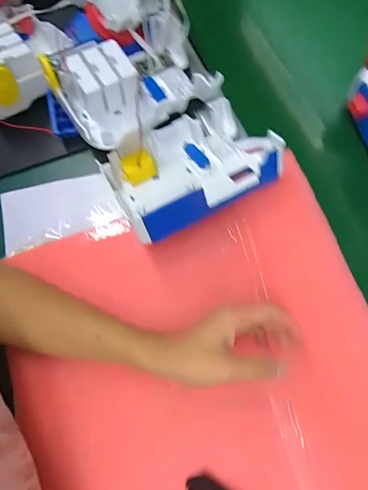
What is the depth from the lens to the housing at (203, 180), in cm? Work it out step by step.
Opposite edges: (127, 217), (279, 135)
Physical span parallel to the image plane ≈ 19.9 cm
Span in the image = √((279 - 127)² + (217 - 135)²) = 173 px
Focal length ≈ 350 px
Distance from the camera = focal length × physical span / span in the image = 350 × 19.9 / 173 = 40.3 cm
